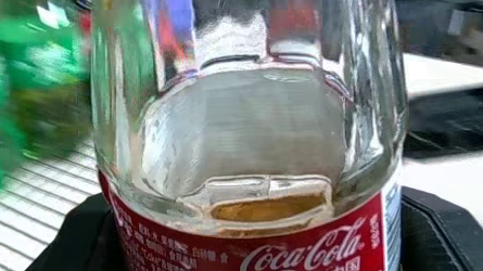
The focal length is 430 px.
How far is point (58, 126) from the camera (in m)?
0.318
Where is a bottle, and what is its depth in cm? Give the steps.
Position in the image: (36, 18)
Endpoints: (1, 49), (77, 30)
Size in the image = sqrt((77 - 1)**2 + (49 - 30)**2) = 78 px
Actual size ~ 5.1 cm
Depth = focal length * actual size / size in the image = 430 * 5.1 / 78 = 28.1 cm
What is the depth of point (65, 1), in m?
0.292
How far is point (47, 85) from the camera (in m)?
0.294
